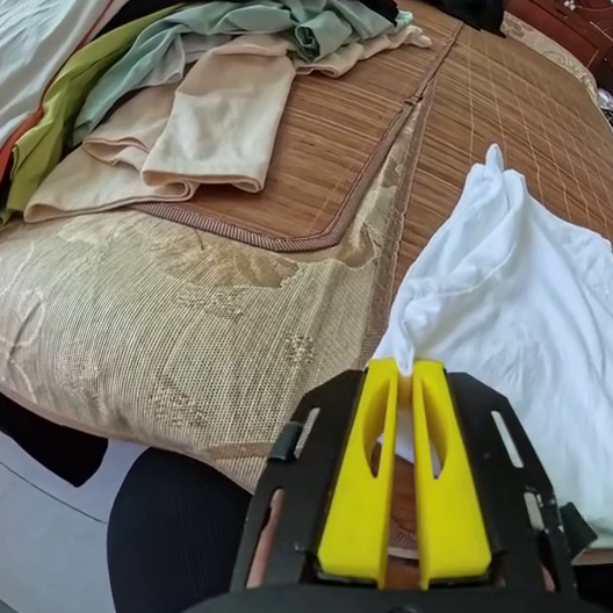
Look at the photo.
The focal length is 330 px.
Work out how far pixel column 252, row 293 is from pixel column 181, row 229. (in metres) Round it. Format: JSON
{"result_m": 0.10}

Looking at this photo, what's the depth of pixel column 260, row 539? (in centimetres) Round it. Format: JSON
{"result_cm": 6}

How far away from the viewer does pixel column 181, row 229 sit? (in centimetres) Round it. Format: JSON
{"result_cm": 27}

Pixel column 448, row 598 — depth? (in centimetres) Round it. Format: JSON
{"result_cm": 4}

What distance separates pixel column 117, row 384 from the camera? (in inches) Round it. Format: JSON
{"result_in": 7}

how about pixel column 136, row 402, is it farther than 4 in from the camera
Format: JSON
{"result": true}

